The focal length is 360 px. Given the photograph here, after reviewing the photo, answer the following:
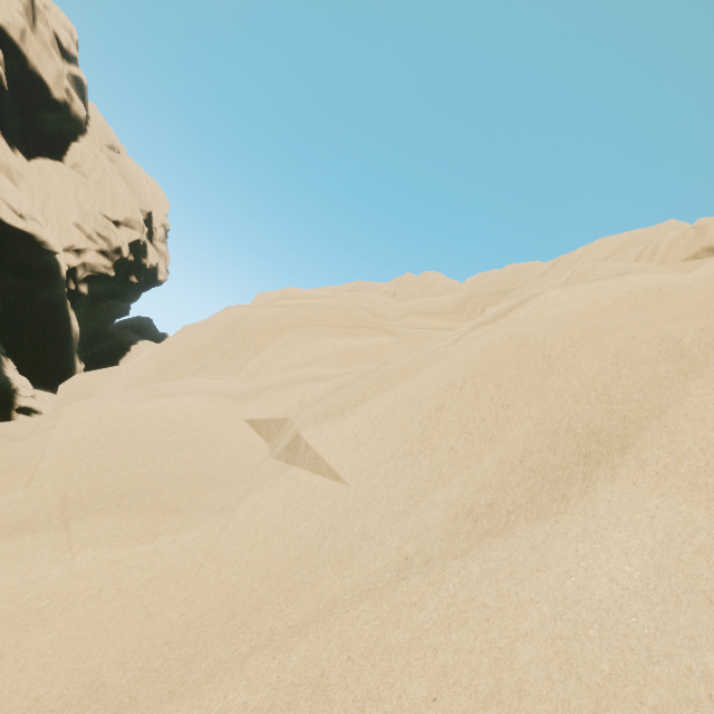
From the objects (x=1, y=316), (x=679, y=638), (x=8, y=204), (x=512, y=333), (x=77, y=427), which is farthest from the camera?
(x=1, y=316)

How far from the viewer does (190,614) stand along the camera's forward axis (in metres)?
1.67

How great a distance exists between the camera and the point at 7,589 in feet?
6.74

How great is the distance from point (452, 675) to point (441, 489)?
28.5 inches

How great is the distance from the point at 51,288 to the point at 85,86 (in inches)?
1333

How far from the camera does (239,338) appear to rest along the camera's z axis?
6.15 metres

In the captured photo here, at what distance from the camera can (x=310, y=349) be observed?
17.4 feet

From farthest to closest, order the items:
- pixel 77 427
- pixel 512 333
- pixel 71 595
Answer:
pixel 77 427 > pixel 512 333 > pixel 71 595

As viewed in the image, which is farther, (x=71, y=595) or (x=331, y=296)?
(x=331, y=296)

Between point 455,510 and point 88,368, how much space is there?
211 feet

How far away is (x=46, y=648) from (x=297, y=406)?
2.27 meters

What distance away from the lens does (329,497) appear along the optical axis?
204 centimetres

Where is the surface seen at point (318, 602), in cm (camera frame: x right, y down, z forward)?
(-15, 95, 138)

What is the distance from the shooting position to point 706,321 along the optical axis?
2129mm

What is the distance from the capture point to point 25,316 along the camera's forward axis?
37438 millimetres

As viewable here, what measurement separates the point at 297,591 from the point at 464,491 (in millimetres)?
824

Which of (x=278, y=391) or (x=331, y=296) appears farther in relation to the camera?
(x=331, y=296)

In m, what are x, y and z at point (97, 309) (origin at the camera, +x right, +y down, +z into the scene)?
(-39.82, -7.28, 54.81)

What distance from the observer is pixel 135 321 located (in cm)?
7238

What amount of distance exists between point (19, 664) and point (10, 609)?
1.59ft

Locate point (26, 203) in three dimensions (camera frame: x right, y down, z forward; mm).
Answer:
(-30374, -14086, 32781)

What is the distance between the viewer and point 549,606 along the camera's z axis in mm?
1057

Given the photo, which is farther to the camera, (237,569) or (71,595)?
(71,595)
